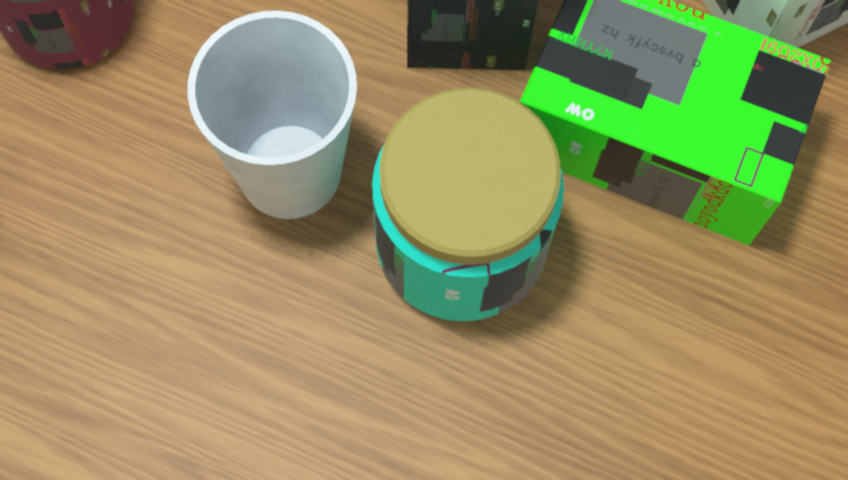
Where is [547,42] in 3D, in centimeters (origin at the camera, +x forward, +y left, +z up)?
(64.6, -5.7, 9.1)

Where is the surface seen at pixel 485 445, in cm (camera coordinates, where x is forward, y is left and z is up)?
(64.7, -2.9, -9.5)

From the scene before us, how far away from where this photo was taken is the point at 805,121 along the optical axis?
0.635 metres

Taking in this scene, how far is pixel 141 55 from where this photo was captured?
2.326ft

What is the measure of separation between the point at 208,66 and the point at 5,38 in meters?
0.143

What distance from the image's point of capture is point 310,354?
660 millimetres

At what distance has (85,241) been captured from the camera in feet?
2.220

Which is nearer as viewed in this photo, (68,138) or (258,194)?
(258,194)

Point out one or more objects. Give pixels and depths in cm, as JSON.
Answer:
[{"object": "cup", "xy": [276, 108], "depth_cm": 67.6}]

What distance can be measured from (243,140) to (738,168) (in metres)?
0.235

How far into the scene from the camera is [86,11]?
2.159 feet

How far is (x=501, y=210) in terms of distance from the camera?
58.2 centimetres

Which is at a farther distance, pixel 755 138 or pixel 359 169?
pixel 359 169

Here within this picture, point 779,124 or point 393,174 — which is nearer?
point 393,174

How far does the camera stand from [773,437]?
65.0 centimetres

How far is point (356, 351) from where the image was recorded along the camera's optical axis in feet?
2.168

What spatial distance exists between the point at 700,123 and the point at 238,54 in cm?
21.1

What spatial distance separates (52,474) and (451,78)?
273 mm
